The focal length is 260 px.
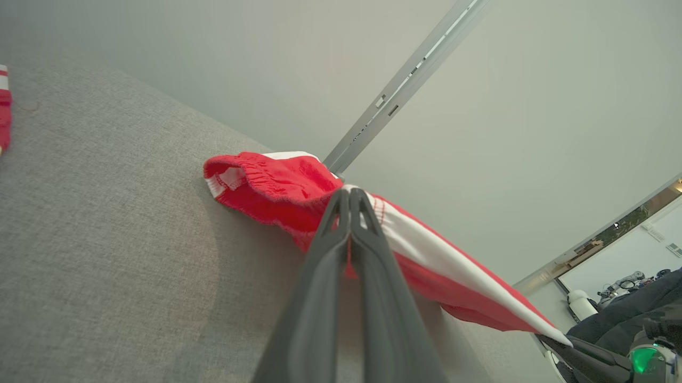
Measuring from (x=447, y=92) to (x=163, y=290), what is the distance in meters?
0.732

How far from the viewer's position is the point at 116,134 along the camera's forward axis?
0.718 feet

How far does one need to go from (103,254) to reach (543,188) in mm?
1151

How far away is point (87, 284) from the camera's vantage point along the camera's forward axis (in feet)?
0.447

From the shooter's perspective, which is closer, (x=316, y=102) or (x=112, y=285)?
(x=112, y=285)

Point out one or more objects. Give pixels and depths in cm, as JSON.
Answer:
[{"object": "metal rail", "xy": [404, 80], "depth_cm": 65.8}, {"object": "red cloth", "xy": [277, 192], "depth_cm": 20.6}]

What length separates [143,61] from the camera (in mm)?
536

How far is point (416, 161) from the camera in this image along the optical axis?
0.812 metres

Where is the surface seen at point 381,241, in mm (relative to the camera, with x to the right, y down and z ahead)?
(12, 17, 76)

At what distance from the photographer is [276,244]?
0.245m

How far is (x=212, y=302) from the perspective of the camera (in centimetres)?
17.3

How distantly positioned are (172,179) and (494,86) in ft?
2.552

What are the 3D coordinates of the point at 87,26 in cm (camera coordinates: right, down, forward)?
(-49.8, -30.8, 48.1)

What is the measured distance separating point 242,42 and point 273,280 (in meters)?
0.529

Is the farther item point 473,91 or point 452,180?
point 452,180

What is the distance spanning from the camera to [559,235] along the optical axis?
110.0 centimetres

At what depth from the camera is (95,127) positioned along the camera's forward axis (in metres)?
0.209

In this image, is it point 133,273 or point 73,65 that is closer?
point 133,273
